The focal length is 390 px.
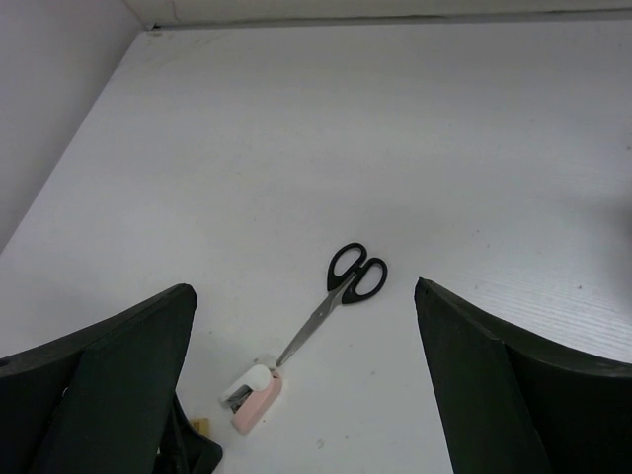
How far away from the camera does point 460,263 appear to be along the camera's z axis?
0.39 metres

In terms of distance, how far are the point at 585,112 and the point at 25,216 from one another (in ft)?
2.75

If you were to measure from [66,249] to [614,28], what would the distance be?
78.2cm

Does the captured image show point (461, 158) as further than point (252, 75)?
No

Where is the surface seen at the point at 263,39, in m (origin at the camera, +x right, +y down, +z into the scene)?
(-0.090, -0.330, 0.638)

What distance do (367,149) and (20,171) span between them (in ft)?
2.04

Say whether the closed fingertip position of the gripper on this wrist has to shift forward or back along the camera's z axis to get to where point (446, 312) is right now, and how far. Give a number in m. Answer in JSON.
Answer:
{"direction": "back", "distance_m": 0.037}

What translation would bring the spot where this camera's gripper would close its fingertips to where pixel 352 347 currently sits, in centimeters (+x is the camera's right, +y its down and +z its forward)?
(4.0, 8.9, 24.4)

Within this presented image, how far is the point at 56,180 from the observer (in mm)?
676

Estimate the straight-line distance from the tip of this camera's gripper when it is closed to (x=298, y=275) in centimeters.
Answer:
29.7

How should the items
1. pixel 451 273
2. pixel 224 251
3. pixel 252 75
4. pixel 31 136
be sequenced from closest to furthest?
pixel 451 273 < pixel 224 251 < pixel 252 75 < pixel 31 136

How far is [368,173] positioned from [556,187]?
0.20 m

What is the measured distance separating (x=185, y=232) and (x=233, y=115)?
195 mm

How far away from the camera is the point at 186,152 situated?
0.59 meters

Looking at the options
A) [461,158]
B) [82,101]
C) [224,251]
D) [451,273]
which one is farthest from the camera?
[82,101]

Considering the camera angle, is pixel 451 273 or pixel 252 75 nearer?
pixel 451 273

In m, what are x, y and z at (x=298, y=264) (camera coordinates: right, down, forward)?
(-0.022, 0.028, 0.450)

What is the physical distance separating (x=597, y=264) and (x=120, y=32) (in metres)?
0.91

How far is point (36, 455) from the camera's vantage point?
6.7 centimetres

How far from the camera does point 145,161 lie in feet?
2.01

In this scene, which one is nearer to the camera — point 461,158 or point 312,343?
point 312,343

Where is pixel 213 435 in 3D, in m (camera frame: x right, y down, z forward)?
(-0.109, 0.205, 0.405)

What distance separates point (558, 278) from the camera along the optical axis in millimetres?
355

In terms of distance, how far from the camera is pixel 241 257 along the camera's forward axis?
48.1 cm

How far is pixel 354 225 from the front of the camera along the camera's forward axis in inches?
17.56

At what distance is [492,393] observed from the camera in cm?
8.3

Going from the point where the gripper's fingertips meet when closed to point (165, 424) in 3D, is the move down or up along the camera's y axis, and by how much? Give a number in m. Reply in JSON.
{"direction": "down", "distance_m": 0.038}
